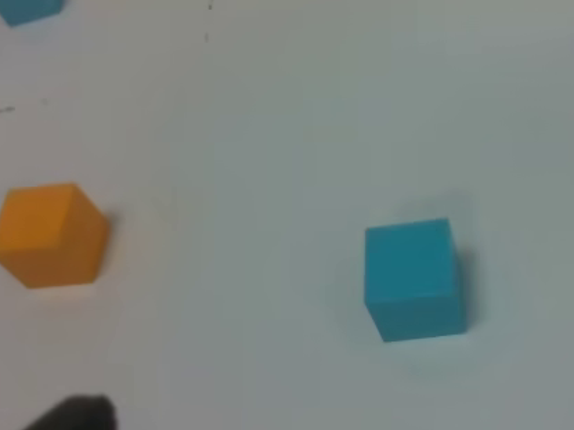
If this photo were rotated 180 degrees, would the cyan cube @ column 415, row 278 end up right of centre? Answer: No.
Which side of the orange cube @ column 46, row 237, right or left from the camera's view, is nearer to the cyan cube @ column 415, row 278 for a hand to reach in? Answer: Right.
